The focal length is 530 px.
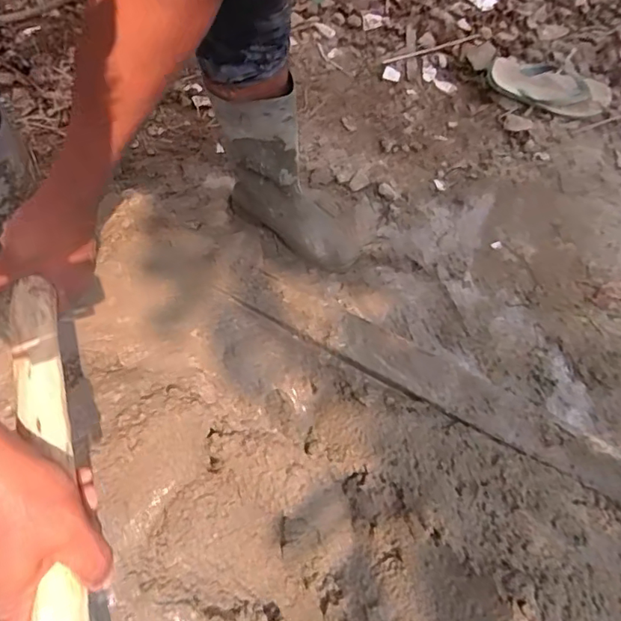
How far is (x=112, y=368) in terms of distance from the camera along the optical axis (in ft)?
2.52

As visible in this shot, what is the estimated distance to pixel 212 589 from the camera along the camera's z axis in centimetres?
70.9

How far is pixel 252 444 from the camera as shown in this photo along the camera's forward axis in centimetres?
75.4

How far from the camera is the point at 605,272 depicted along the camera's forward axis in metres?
1.10

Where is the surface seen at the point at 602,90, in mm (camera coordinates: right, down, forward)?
(648, -501, 1262)

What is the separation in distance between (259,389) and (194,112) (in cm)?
65.4

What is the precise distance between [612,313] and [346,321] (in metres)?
0.54

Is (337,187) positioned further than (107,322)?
Yes

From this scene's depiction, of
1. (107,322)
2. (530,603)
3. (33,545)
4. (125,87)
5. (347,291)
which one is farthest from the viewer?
(347,291)

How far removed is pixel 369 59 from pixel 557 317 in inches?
27.76

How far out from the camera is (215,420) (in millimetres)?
746

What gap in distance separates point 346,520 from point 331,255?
44.2 centimetres

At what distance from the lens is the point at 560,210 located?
3.778 ft

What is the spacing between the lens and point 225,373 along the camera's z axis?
80.6cm

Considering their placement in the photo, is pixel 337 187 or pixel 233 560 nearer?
pixel 233 560

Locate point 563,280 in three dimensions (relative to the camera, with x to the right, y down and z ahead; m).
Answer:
(0.469, -0.063, 1.079)

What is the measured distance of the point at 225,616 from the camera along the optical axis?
2.297ft

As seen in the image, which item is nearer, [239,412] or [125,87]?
[125,87]

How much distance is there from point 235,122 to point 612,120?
90.6cm

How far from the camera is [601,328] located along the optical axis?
1043 millimetres

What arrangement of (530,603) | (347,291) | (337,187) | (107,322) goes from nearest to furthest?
1. (530,603)
2. (107,322)
3. (347,291)
4. (337,187)

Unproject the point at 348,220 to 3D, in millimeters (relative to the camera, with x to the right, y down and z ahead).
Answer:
(70, -184, 1070)

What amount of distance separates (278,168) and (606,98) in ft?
2.77
